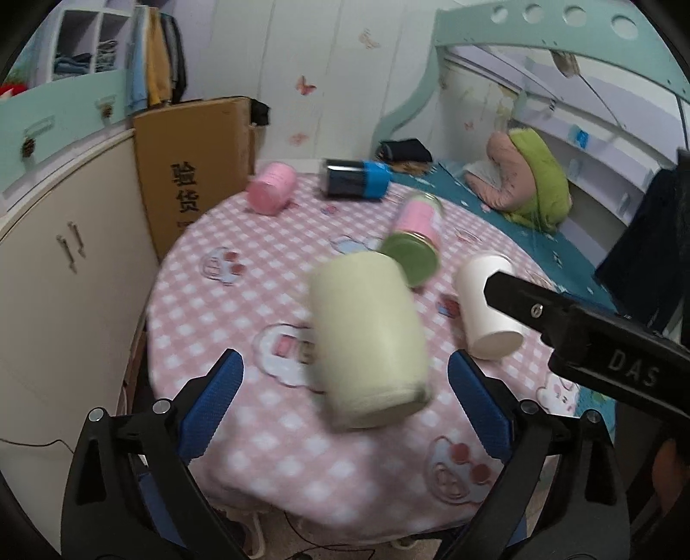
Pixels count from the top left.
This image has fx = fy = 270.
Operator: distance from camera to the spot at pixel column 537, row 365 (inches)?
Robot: About 8.6 in.
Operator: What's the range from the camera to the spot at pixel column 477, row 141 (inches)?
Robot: About 67.3 in from the camera.
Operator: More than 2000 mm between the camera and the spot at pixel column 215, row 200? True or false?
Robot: false
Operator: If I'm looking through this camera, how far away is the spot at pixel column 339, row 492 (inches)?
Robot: Approximately 4.9 in.
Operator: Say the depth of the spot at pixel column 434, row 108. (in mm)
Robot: It's roughly 1495 mm from the lens.
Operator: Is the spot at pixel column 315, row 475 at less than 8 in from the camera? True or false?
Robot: true
